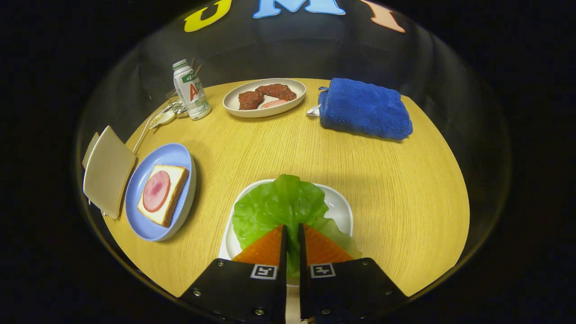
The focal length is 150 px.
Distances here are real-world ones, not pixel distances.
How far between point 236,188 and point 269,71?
57.0cm

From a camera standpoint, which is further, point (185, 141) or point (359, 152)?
point (185, 141)

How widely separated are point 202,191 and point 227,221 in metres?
0.071

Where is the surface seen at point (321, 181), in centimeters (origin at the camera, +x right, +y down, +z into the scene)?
(3.8, 2.6, 18.8)

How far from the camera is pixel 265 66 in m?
0.461

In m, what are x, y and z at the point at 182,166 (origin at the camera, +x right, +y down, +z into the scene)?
(-0.194, 0.004, 0.201)

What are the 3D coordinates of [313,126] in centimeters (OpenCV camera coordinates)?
(3.9, -8.0, 25.7)

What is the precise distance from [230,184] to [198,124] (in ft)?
0.782

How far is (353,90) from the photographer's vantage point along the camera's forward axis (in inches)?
8.57

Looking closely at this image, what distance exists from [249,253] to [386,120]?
276mm

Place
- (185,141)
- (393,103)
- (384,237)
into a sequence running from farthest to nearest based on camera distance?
(185,141) > (393,103) > (384,237)

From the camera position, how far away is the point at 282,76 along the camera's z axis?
50.3 centimetres

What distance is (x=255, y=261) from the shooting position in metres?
0.072

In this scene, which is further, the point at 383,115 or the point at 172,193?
the point at 383,115

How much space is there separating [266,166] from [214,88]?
1.872ft

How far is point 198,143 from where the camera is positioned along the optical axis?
0.253 meters

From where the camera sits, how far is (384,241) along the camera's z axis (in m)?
0.129

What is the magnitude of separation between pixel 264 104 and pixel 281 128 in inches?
4.02

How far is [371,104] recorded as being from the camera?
20.2cm

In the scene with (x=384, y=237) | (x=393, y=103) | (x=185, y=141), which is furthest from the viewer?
(x=185, y=141)

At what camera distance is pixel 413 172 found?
0.184m

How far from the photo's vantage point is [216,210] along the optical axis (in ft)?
0.541

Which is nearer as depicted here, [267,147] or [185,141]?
[267,147]
